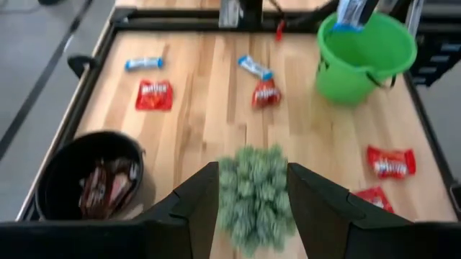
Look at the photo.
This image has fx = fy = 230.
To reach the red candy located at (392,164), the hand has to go right.
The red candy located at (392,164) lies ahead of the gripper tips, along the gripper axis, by 283 millimeters.
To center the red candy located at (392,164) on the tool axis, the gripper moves 283 millimeters right and 146 millimeters down.
